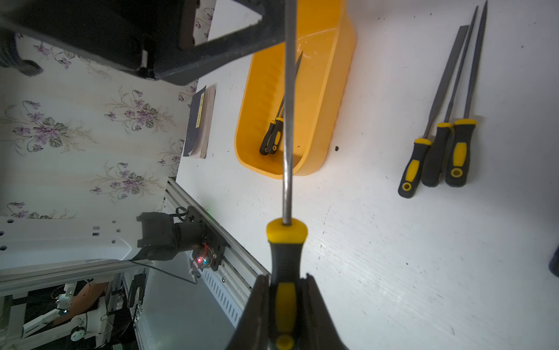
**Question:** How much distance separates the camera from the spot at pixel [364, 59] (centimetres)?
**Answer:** 27 cm

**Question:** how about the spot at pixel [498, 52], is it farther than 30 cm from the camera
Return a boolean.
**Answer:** false

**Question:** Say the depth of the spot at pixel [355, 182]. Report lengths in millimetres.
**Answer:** 258 mm

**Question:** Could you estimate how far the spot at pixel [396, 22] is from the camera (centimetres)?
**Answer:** 25 cm

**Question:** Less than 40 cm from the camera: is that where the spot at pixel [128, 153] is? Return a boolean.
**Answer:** false

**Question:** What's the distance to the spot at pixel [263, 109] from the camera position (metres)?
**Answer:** 0.37 m

